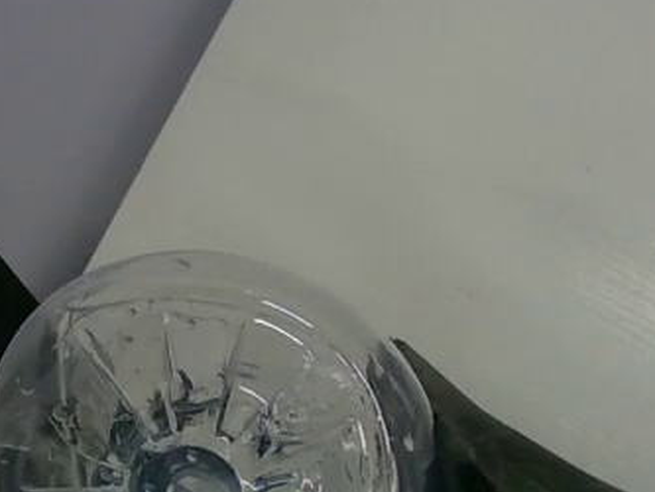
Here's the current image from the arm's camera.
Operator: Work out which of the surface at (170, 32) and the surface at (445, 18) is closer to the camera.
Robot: surface at (445, 18)
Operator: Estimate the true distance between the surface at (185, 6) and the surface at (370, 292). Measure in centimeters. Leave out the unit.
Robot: 34.8
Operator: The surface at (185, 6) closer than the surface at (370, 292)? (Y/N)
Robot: N.
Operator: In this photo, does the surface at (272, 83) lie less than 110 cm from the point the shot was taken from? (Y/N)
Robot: Y.
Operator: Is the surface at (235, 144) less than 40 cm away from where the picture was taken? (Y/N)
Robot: N.
